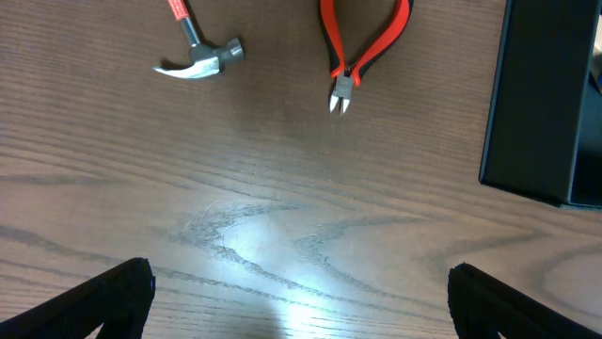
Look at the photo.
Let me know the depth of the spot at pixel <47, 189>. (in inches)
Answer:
9.4 in
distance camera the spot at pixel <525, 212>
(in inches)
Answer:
10.5 in
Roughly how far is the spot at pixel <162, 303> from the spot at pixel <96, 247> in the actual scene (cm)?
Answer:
7.1 cm
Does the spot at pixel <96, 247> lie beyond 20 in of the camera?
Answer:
No
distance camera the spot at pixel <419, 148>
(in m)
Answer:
0.254 m
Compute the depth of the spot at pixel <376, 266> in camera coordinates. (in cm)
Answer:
26.4 cm
